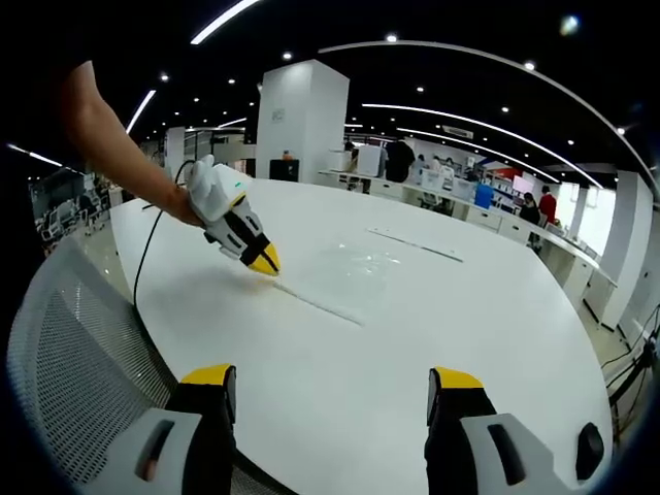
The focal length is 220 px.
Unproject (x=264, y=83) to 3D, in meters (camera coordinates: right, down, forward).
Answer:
(-1.016, -2.804, 2.399)

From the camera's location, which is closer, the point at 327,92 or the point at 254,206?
the point at 254,206

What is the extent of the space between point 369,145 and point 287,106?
1329 millimetres

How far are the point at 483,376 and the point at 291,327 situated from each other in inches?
10.20

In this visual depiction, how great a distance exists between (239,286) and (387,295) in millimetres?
242

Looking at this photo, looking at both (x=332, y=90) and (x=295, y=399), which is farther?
(x=332, y=90)

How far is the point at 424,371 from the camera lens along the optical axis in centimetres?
21.6

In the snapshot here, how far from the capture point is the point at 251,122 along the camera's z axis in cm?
355.6

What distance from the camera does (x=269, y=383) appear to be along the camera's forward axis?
19.1 centimetres

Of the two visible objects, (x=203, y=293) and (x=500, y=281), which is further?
(x=500, y=281)

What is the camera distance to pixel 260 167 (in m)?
3.044

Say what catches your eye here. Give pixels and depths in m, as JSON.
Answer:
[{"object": "thin strip", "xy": [410, 243], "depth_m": 0.583}, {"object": "white table", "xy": [433, 341], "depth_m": 0.260}, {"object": "zip bag", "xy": [345, 272], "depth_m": 0.404}]

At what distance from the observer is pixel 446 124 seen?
14.508 feet

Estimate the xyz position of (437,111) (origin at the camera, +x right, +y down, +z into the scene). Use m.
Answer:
(2.338, -3.326, 3.485)

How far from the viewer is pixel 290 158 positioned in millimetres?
2687

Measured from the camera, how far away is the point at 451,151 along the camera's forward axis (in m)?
4.826

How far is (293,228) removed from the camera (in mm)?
596

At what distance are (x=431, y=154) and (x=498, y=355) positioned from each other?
6.317 m
